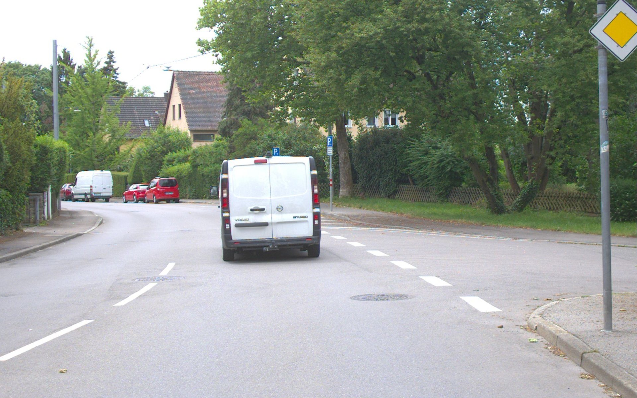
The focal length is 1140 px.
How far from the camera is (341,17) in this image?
121 feet

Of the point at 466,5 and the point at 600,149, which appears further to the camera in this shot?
the point at 600,149

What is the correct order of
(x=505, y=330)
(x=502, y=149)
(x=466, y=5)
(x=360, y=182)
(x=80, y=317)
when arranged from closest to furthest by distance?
1. (x=505, y=330)
2. (x=80, y=317)
3. (x=466, y=5)
4. (x=502, y=149)
5. (x=360, y=182)

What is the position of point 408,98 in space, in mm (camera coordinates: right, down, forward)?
(2936, -3068, 36256)

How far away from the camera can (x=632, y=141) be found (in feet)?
127

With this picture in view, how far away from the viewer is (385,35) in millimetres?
34987

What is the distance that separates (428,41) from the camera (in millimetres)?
34287

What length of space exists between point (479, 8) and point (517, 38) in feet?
11.8

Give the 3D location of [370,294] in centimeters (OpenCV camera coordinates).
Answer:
(71, 132, 1509)

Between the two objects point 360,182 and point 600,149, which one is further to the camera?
point 360,182

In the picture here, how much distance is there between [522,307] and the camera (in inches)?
533

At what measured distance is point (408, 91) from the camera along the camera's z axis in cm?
3569

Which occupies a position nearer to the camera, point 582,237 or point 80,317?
point 80,317

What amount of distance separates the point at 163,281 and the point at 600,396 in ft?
34.5

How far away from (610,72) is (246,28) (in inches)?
799

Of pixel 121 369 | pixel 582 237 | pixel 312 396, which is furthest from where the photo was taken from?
pixel 582 237

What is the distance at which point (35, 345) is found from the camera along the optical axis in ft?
35.1

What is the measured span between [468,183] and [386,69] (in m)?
13.2

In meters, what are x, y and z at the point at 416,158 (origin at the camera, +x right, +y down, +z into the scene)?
(4.62, -1.69, 52.35)

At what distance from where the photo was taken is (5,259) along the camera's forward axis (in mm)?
23733

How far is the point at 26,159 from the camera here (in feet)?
106

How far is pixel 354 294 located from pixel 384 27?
20.3 meters

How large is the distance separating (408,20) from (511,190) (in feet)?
42.1
